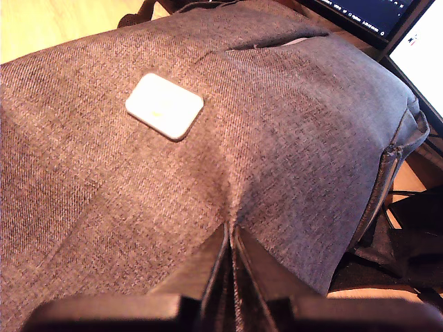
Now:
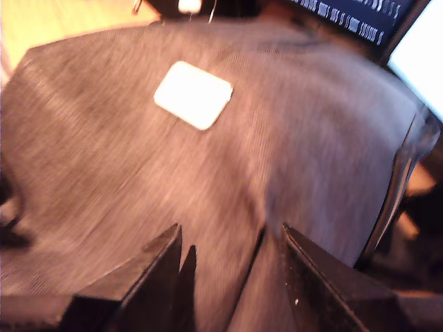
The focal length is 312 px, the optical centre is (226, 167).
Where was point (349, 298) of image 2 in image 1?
on the gripper
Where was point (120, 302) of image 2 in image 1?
on the gripper
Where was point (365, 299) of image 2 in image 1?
on the gripper
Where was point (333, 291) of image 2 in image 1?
on the gripper
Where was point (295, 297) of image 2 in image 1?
on the gripper
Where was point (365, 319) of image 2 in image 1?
on the gripper
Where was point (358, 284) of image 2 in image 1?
on the gripper
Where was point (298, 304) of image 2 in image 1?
on the gripper
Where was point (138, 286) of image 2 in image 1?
on the gripper
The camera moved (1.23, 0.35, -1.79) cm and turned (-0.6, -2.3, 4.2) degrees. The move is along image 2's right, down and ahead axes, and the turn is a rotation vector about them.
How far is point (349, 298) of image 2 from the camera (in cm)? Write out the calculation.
Same point in image 1: it moves with the camera, so can't triangulate
Depth ≈ 7.7 cm
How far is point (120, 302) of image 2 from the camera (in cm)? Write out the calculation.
Same point in image 1: it moves with the camera, so can't triangulate
Depth ≈ 7.4 cm
